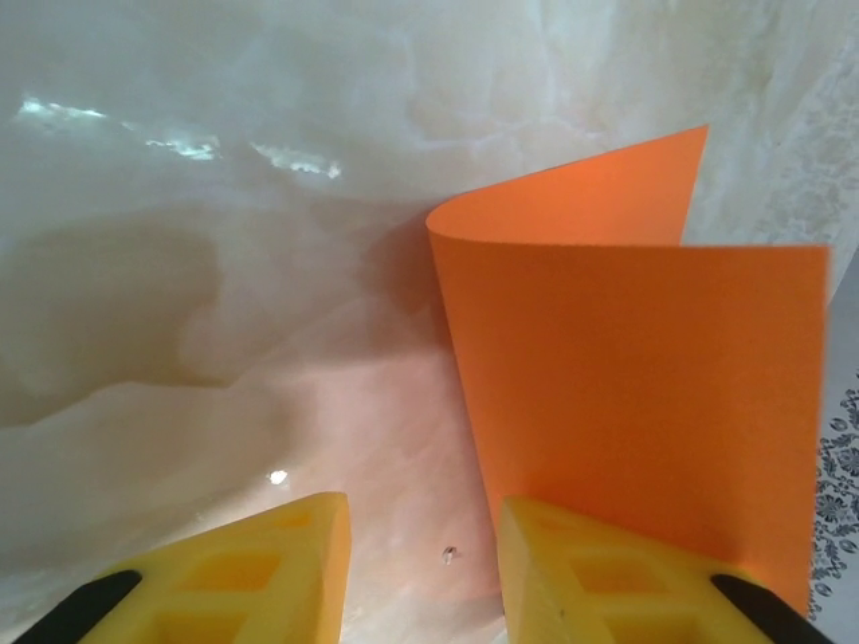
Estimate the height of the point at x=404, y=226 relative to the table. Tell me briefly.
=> The point at x=404, y=226 is 0 millimeters above the table.
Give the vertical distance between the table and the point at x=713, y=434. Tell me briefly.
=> The point at x=713, y=434 is 60 millimeters above the table.
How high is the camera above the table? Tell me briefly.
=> The camera is 74 millimeters above the table.
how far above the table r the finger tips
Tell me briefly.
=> The tool tip's height over the table is 26 millimeters.
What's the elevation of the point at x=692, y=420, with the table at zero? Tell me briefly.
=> Relative to the table, the height of the point at x=692, y=420 is 57 millimeters.
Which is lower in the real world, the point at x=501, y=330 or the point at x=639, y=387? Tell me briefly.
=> Of the point at x=501, y=330 and the point at x=639, y=387, the point at x=501, y=330 is lower.
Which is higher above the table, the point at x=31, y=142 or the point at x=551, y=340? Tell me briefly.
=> Of the point at x=31, y=142 and the point at x=551, y=340, the point at x=551, y=340 is higher.
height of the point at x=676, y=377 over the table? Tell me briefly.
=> The point at x=676, y=377 is 54 millimeters above the table.
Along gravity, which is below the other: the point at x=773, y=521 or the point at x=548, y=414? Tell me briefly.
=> The one that's lower is the point at x=548, y=414.
